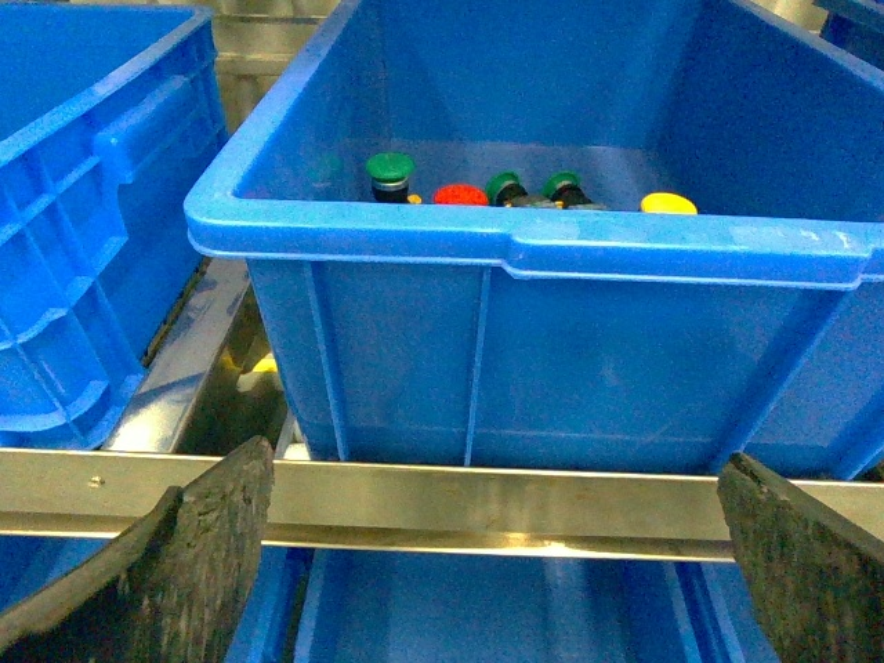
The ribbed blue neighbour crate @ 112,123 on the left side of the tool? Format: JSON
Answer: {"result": true}
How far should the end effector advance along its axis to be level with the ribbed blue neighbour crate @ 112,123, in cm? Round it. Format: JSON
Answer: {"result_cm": 26}
